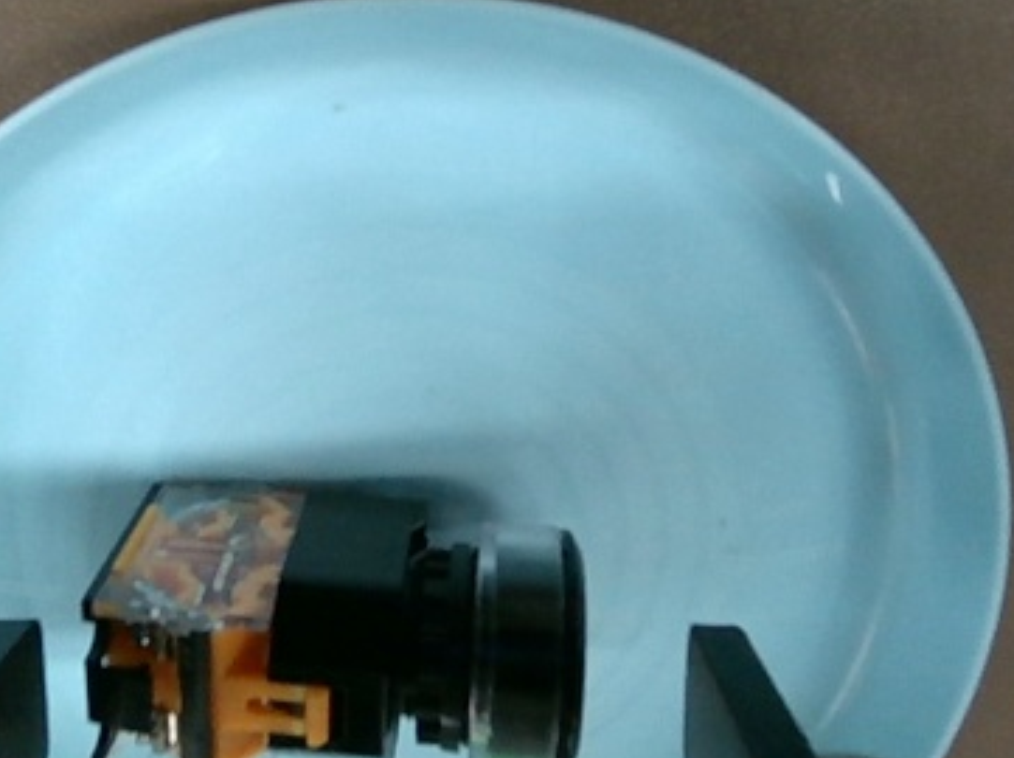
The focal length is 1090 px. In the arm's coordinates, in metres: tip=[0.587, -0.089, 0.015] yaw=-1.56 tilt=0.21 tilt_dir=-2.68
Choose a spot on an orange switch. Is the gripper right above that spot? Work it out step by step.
Orange switch: pixel (327, 633)
Where the gripper would land: (364, 684)
Gap right in the image ≈ -0.005 m
Gap up in the image ≈ 0.018 m
Image right, in the arm's axes = (cos(yaw), sin(yaw)) = (cos(-1.56), sin(-1.56)) = (0.011, -1.000)
Image up, in the arm's axes = (-sin(yaw), cos(yaw)) = (1.000, 0.011)
Move = gap right × image right + gap up × image up = -0.005 × (0.011, -1.000) + 0.018 × (1.000, 0.011) = (0.018, 0.005) m
Target = tip + move = (0.587, -0.089) + (0.018, 0.005) = (0.605, -0.084) m
Distance to move = √(0.018² + 0.005²) = 0.019 m
Lined up (within 0.02 m)? 0.019 < 0.02, so yes
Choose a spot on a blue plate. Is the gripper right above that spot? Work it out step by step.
Blue plate: pixel (369, 234)
Where the gripper would land: (364, 684)
Gap right in the image ≈ 0.004 m
Gap up in the image ≈ 0.066 m
Image right, in the arm's axes = (cos(yaw), sin(yaw)) = (cos(-1.56), sin(-1.56)) = (0.011, -1.000)
Image up, in the arm's axes = (-sin(yaw), cos(yaw)) = (1.000, 0.011)
Move = gap right × image right + gap up × image up = 0.004 × (0.011, -1.000) + 0.066 × (1.000, 0.011) = (0.066, -0.003) m
Target = tip + move = (0.587, -0.089) + (0.066, -0.003) = (0.653, -0.092) m
Distance to move = √(0.066² + (-0.003)²) = 0.066 m
Lined up (within 0.02 m)? 0.066 ≥ 0.02, so no
